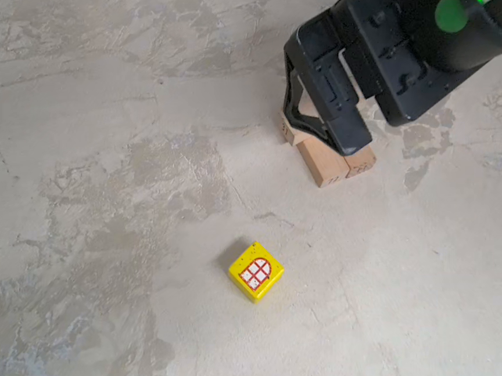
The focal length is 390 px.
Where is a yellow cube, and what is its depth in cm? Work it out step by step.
Location: (255, 271)
Edges: (239, 288), (271, 256)
Size in pixels = sqrt((271 - 239)**2 + (288 - 256)**2) = 45 px
Physical size ~ 3.1 cm
Depth = focal length * physical size / size in pixels = 390 * 3.1 / 45 = 26.9 cm
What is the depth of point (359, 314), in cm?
28.6
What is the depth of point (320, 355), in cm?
27.3
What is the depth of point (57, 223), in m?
0.30
